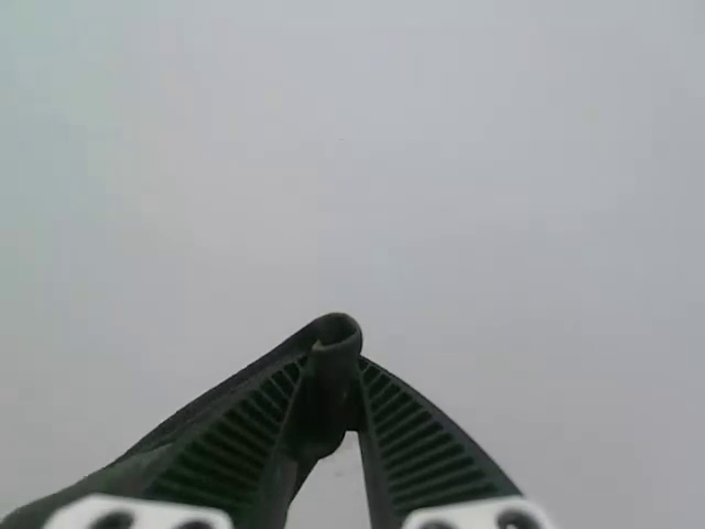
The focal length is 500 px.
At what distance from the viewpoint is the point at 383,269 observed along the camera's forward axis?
1.258 ft

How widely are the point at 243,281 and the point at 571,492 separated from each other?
0.972ft

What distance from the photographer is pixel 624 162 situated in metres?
0.378

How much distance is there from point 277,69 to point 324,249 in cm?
14.3

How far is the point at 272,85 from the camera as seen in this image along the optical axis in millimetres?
387

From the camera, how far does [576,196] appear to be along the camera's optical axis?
0.379m

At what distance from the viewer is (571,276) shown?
379 mm

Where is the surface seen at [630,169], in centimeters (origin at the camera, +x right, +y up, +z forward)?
(21.2, 6.9, 37.7)

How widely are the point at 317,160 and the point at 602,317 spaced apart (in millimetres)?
246

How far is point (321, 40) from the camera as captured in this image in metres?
0.386

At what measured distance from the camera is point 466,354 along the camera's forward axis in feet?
1.251

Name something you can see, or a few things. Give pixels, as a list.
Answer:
- dark shirt (322,410)

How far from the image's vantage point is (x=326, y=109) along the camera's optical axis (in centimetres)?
38.6

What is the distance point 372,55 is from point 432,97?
0.056 m

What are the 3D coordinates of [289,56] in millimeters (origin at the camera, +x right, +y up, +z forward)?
(-45, 157, 386)
